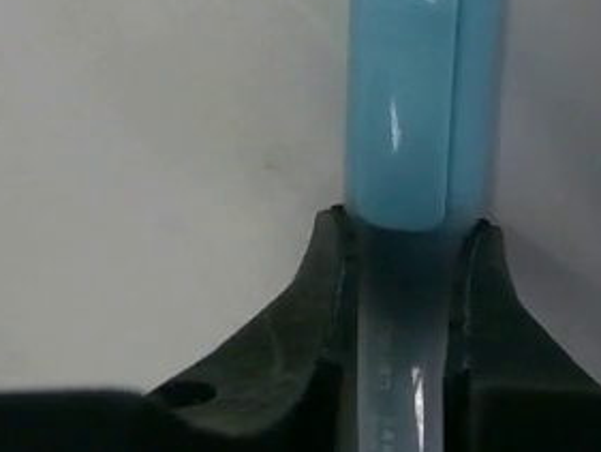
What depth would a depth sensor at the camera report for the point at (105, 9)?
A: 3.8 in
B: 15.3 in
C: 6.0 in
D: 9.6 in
C
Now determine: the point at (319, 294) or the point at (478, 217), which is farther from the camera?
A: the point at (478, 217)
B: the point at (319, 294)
A
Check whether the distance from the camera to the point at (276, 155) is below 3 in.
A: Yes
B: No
B
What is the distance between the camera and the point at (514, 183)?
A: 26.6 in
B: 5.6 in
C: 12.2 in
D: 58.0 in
B
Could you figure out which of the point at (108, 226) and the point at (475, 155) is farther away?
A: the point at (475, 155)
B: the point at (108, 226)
B
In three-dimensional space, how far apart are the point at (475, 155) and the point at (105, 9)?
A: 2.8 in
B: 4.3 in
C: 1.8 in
A
